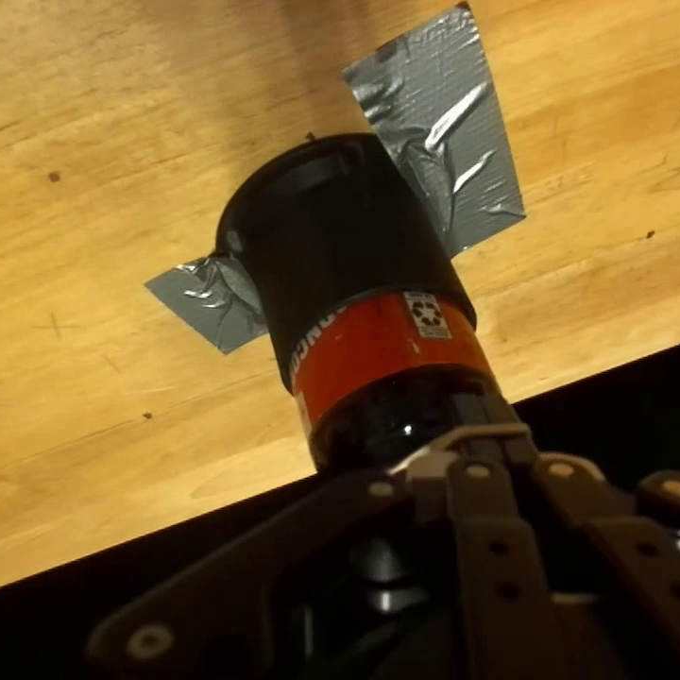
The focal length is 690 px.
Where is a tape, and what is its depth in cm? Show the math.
Location: (450, 133)
Edges: (395, 162), (499, 107)
Apparent size = √((499 − 395)² + (162 − 107)²) = 118 px
True size ≈ 4.7 cm
Distance = focal length × true size ÷ apparent size = 690 × 4.7 ÷ 118 = 27.5 cm
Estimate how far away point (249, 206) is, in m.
0.271
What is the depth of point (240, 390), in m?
0.393
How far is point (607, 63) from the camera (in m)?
0.274
